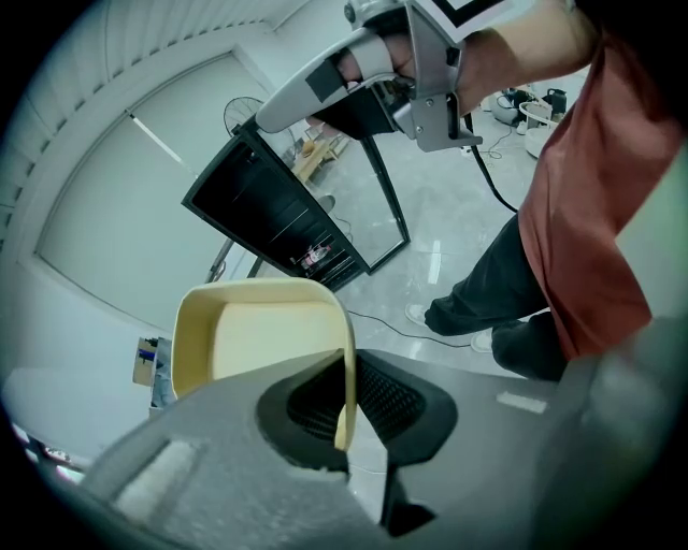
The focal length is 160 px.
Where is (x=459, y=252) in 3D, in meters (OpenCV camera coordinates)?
(0.697, -0.117, 0.864)

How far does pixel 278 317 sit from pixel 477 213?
1.304 m

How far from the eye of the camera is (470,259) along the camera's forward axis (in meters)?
0.815

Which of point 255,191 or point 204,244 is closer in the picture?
point 255,191

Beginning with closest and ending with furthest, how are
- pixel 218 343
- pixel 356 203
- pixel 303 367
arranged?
pixel 303 367, pixel 218 343, pixel 356 203

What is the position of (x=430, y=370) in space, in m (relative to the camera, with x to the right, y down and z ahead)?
(0.043, 0.049, 0.069)

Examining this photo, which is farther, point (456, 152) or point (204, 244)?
point (204, 244)

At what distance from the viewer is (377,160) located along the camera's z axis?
59.7cm

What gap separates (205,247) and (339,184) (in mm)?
1904

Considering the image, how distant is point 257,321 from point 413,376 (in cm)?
14.4

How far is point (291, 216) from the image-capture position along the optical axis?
757mm

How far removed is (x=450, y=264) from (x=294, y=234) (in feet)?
3.054

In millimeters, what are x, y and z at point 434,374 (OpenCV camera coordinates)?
(43, 49, 64)

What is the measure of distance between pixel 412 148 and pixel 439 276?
1652 millimetres

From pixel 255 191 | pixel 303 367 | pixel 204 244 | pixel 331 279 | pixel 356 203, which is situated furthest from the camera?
pixel 204 244

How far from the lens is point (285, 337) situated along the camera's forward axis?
0.140 m

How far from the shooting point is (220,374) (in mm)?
137

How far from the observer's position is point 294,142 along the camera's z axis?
0.465m

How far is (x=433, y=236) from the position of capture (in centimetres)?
100.0

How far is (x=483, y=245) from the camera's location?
80.0cm

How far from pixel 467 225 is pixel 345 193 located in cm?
83.5

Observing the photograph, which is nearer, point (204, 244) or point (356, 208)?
point (356, 208)

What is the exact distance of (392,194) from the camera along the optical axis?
2.448ft
